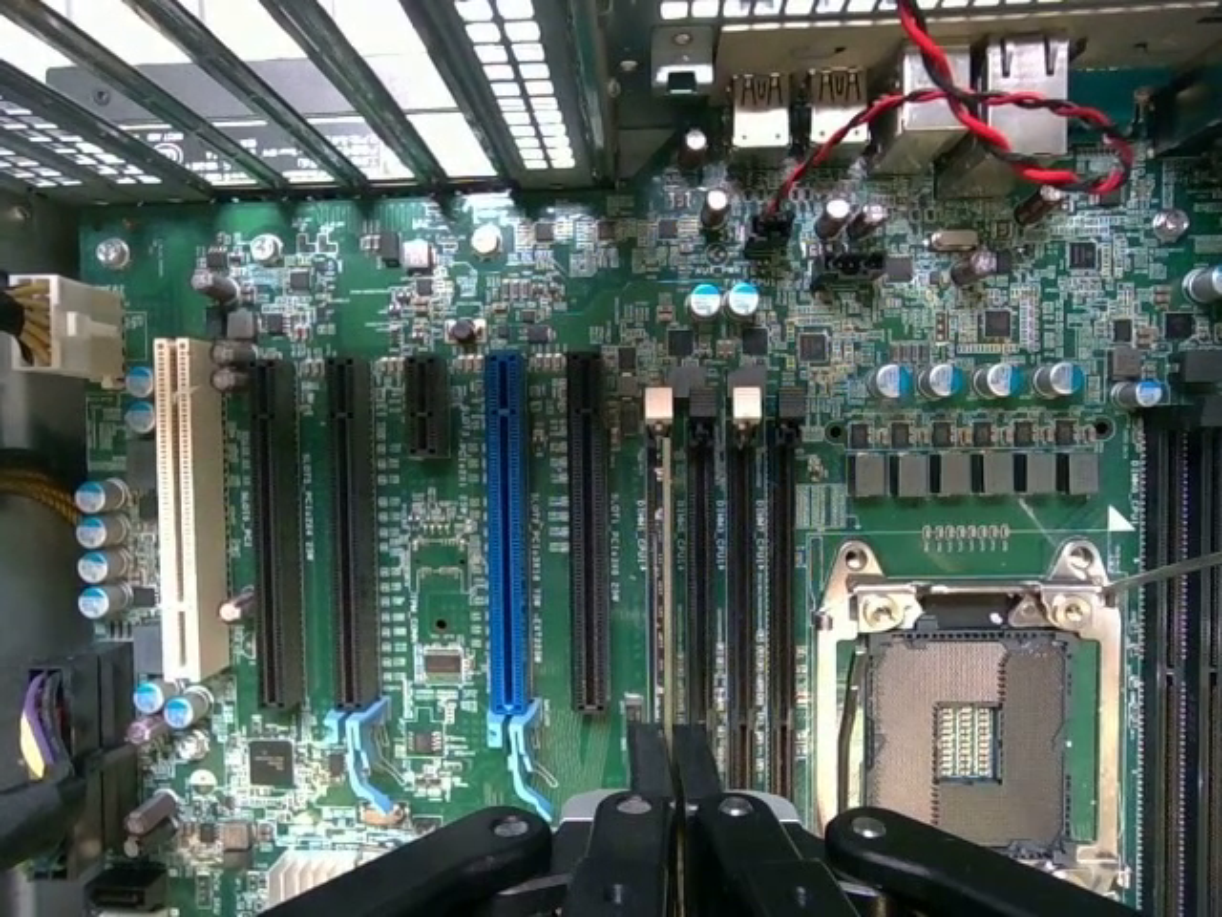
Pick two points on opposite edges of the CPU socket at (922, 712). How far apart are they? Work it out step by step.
True size: about 7.6 cm
Edges: (815, 711), (1120, 716)
Size in pixels = sqrt((1120 - 815)^2 + (716 - 711)^2) = 305 px
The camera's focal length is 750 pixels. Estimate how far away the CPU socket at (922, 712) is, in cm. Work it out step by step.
Distance from the camera = focal length * true size / size in pixels = 750 * 7.6 / 305 = 18.7 cm
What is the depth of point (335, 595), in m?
0.19
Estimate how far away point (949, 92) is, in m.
0.09
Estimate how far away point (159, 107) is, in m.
0.14
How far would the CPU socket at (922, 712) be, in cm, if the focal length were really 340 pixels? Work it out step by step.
Distance from the camera = focal length * true size / size in pixels = 340 * 7.6 / 305 = 8.5 cm
